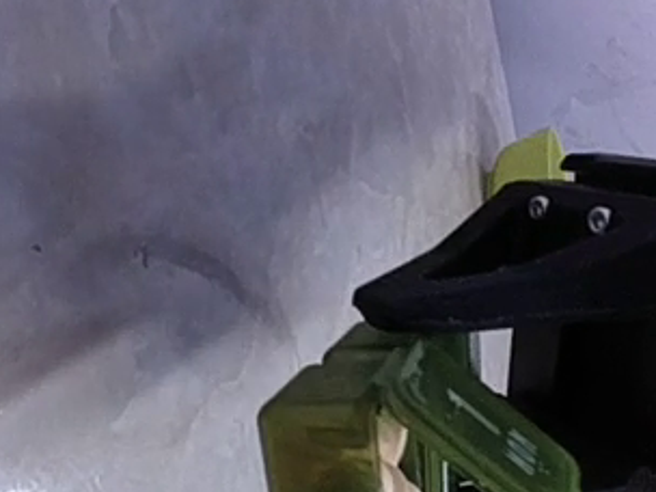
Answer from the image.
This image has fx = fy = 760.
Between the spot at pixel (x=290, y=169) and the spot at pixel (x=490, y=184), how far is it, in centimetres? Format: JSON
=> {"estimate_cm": 30.6}
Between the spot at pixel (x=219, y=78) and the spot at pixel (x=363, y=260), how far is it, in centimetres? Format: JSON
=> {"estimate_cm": 12.0}
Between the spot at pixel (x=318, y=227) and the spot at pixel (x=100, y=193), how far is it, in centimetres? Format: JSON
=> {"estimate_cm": 12.0}
